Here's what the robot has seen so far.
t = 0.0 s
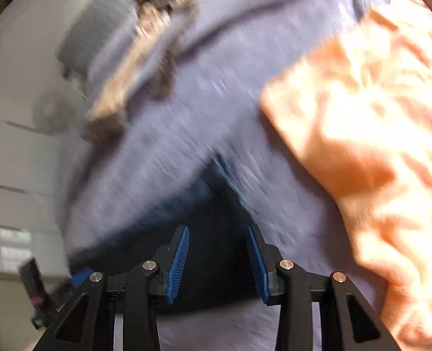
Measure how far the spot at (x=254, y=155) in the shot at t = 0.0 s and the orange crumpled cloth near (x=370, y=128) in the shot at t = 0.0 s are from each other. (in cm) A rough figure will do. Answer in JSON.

{"value_cm": 11}

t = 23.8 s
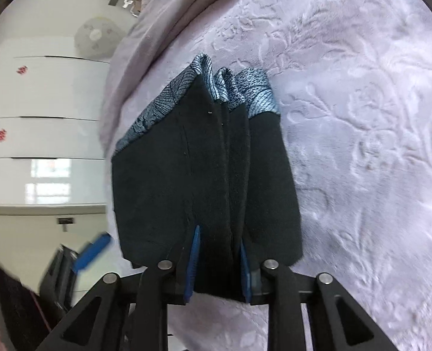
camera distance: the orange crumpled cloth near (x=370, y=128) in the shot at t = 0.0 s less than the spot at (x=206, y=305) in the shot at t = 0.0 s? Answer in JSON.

{"value": true}

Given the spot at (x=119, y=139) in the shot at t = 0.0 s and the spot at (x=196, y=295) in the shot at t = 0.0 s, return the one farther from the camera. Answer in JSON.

{"value": "spot at (x=119, y=139) in the shot at t = 0.0 s"}

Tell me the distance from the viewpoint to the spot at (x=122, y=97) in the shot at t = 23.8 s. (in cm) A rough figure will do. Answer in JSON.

{"value_cm": 46}

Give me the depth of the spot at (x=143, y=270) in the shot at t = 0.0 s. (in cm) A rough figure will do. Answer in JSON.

{"value_cm": 7}

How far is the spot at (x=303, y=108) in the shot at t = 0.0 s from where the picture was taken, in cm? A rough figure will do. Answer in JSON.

{"value_cm": 14}

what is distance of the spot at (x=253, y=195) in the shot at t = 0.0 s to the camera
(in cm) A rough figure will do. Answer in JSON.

{"value_cm": 17}

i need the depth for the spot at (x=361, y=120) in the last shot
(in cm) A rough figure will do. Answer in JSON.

{"value_cm": 9}

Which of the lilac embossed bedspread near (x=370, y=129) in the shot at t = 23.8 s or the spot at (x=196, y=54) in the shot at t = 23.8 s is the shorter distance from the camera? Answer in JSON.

{"value": "lilac embossed bedspread near (x=370, y=129) in the shot at t = 23.8 s"}

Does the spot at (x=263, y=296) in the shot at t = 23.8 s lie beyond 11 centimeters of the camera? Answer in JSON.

{"value": false}

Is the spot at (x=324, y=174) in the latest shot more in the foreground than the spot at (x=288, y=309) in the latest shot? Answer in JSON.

{"value": false}

